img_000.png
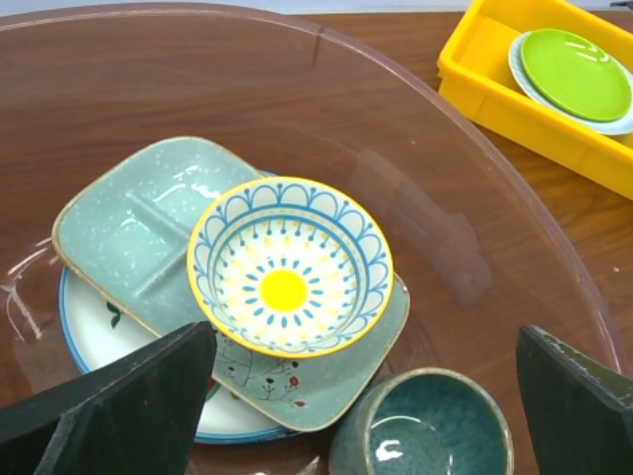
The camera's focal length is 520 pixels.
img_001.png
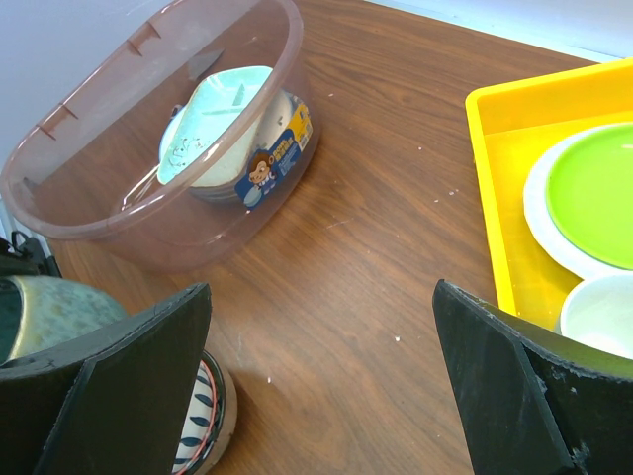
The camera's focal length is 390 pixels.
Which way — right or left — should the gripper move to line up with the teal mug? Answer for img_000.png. right
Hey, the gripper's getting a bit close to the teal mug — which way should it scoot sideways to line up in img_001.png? left
